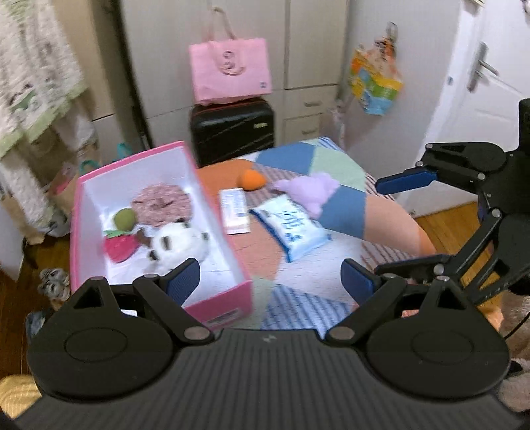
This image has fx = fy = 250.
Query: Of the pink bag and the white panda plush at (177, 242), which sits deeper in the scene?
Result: the pink bag
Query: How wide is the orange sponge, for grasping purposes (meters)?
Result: 0.046 m
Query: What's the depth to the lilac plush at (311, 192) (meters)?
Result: 0.417 m
